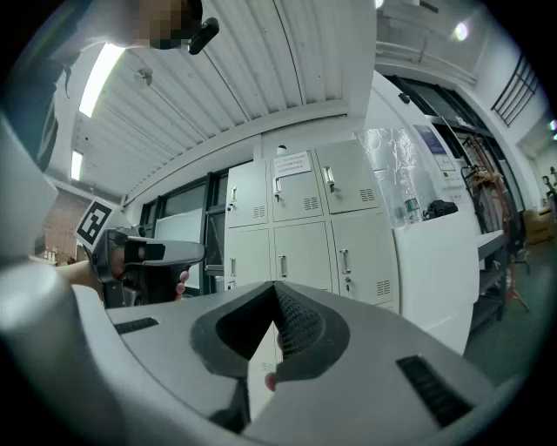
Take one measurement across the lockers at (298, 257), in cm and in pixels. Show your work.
True size ≈ 25.7 cm
Edges: (276, 259), (329, 256)
Size in the image = sqrt((329 - 276)^2 + (259 - 256)^2) = 53 px
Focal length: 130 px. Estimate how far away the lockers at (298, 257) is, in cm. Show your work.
Depth = focal length * true size / size in the image = 130 * 25.7 / 53 = 63.0 cm
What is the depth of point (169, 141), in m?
1.489
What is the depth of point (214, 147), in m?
1.592
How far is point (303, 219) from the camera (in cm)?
65.2
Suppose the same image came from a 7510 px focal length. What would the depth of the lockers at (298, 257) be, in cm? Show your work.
Depth = focal length * true size / size in the image = 7510 * 25.7 / 53 = 3641.6 cm
